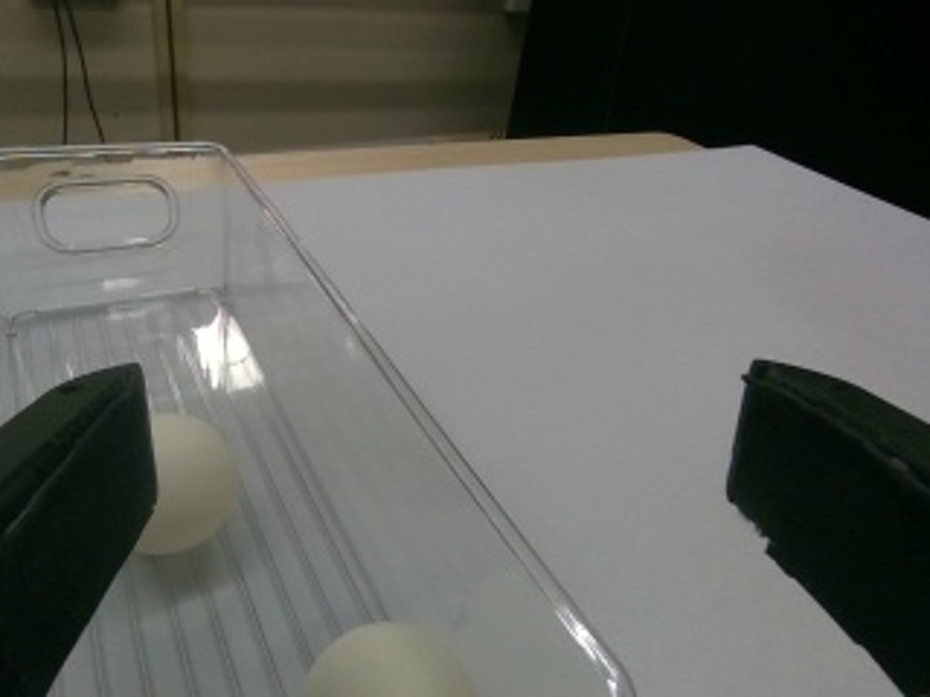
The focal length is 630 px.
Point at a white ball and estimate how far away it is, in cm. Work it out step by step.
Position in the image: (196, 466)
Edge pixels: (183, 549), (198, 419)
Size in pixels = √((198 − 183)² + (549 − 419)²) = 131 px
Physical size ≈ 3.7 cm
Depth = focal length × physical size / size in pixels = 630 × 3.7 / 131 = 17.8 cm
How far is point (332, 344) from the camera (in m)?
0.195
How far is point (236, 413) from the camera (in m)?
0.246
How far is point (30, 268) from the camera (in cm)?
26.5
